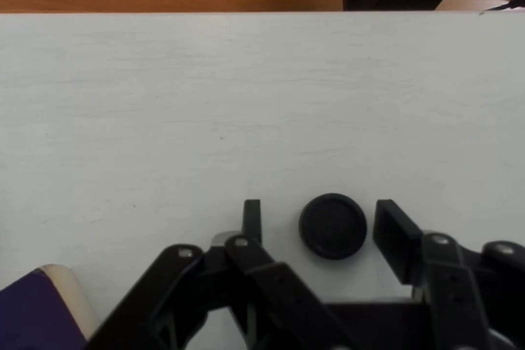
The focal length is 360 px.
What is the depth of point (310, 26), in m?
0.195
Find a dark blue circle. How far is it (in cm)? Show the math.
Position in the image: (333, 227)
Endpoints: (298, 226), (366, 226)
Size in pixels = 366 - 298 = 68 px
Real size ≈ 3.2 cm
Depth = focal length · real size / size in pixels = 360 · 3.2 / 68 = 16.9 cm
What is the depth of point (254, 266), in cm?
10.6
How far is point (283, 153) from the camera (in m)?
0.180
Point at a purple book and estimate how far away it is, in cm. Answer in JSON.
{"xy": [16, 316], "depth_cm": 13.2}
